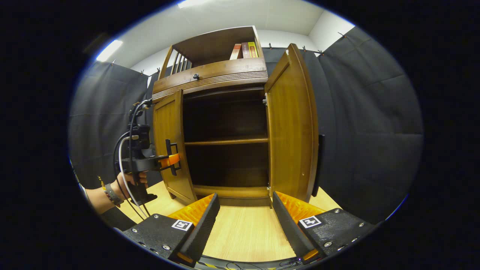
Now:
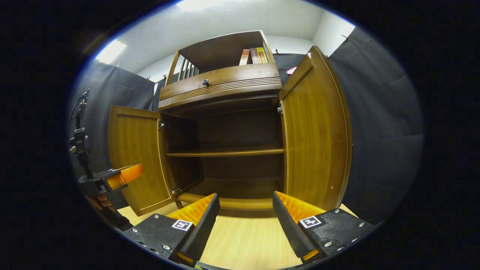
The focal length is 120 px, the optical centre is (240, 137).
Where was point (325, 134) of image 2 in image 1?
[297, 124]
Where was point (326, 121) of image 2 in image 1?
[297, 112]
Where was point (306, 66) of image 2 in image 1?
[284, 62]
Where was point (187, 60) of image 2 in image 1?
[180, 55]
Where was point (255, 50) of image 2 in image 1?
[247, 45]
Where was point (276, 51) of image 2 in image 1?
[269, 45]
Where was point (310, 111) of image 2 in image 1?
[287, 104]
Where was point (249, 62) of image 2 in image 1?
[240, 56]
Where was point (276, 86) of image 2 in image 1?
[262, 79]
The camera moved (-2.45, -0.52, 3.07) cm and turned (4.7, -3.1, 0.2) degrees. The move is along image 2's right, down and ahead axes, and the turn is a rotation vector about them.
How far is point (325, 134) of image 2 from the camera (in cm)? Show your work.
In image 1: (297, 124)
Lens distortion: too large to triangulate
Estimated depth ≈ 14.9 cm
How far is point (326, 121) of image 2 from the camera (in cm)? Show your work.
In image 1: (297, 112)
Lens distortion: too large to triangulate
Estimated depth ≈ 14.3 cm
